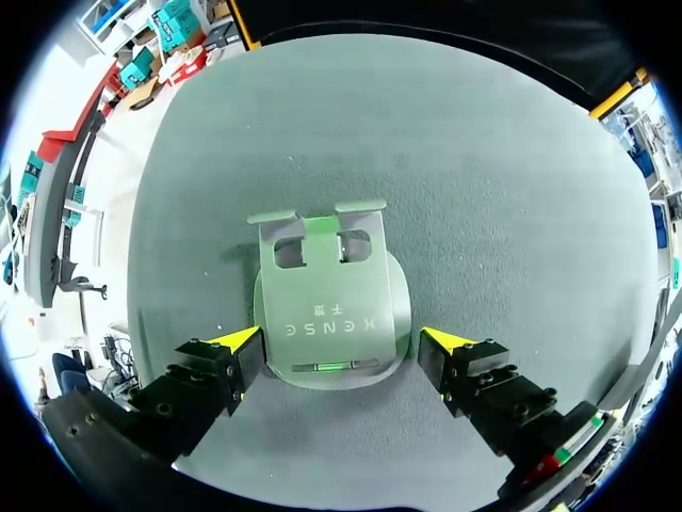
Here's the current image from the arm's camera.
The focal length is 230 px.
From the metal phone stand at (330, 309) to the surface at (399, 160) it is 0.09 m.
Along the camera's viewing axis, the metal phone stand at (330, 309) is 0.10 m out.
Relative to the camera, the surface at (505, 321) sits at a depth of 0.11 m.
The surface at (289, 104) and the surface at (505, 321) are 0.21 m apart.
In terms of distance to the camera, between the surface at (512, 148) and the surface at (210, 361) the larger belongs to the surface at (512, 148).
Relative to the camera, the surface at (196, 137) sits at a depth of 0.13 m.
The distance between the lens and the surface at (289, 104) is 0.13 m.
